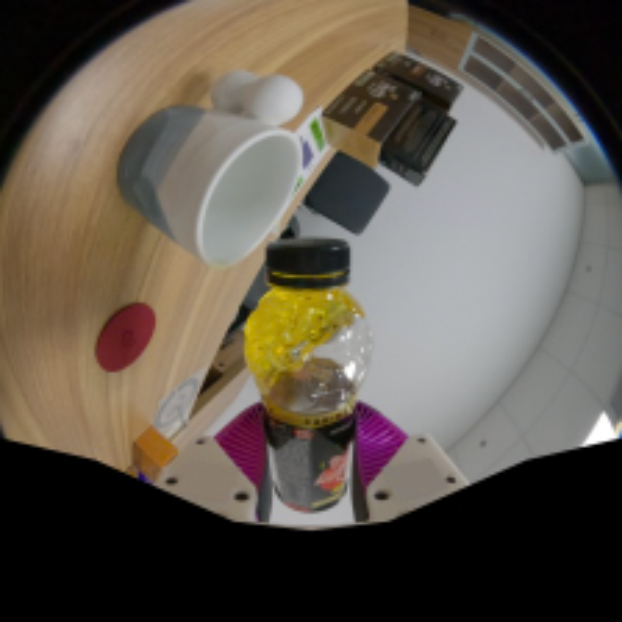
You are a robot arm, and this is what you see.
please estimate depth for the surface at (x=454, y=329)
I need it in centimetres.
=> 150
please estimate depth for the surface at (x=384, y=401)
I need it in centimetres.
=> 169
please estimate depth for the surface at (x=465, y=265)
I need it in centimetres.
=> 140
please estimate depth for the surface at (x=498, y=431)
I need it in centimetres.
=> 131
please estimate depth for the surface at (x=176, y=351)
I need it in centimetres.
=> 34
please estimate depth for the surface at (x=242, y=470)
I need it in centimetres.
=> 8
